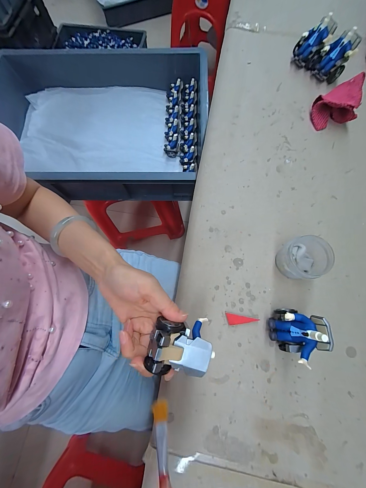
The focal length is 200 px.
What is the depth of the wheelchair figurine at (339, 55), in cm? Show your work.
Opposite edges: (356, 27), (318, 80)
Actual size: about 11.5 cm
Size in the image = sqrt((356 - 318)^2 + (80 - 27)^2) = 65 px
Distance from the camera = focal length * actual size / size in the image = 200 * 11.5 / 65 = 35.4 cm
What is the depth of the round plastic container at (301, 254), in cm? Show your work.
Opposite edges: (275, 257), (334, 257)
Actual size: about 7.8 cm
Size in the image = 334 - 275 = 59 px
Distance from the camera = focal length * actual size / size in the image = 200 * 7.8 / 59 = 26.4 cm
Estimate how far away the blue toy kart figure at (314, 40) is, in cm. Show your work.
Opposite edges: (332, 13), (293, 63)
Actual size: about 11.4 cm
Size in the image = sqrt((332 - 293)^2 + (63 - 13)^2) = 63 px
Distance from the camera = focal length * actual size / size in the image = 200 * 11.4 / 63 = 36.2 cm
